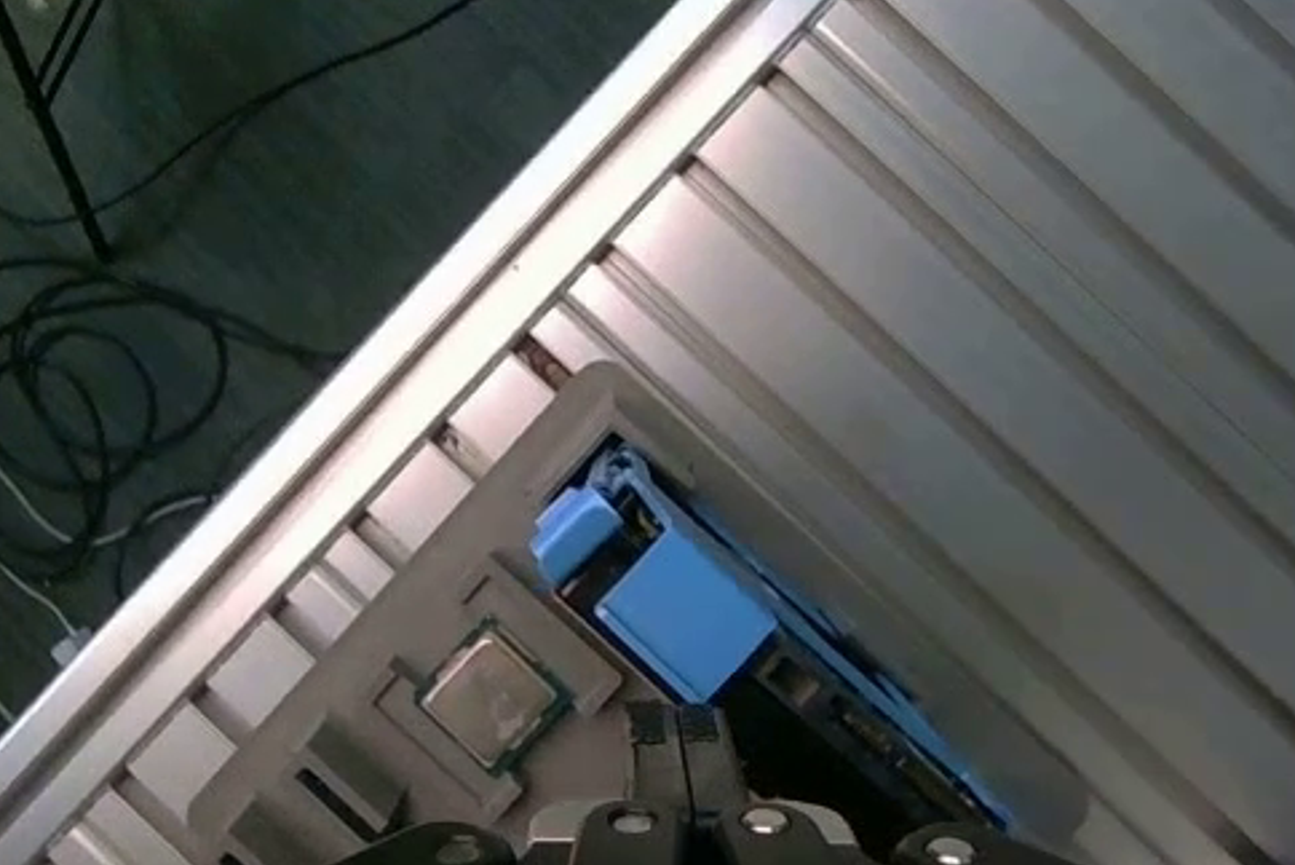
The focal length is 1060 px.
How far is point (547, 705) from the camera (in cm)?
32.9
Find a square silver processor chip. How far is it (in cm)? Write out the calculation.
Position in the image: (490, 702)
Opposite edges: (450, 660), (528, 737)
Size in the image = √((528 − 450)² + (737 − 660)²) = 110 px
Real size ≈ 3.4 cm
Distance from the camera = focal length × real size ÷ size in the image = 1060 × 3.4 ÷ 110 = 32.8 cm
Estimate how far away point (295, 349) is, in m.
1.174
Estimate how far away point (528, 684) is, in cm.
32.8
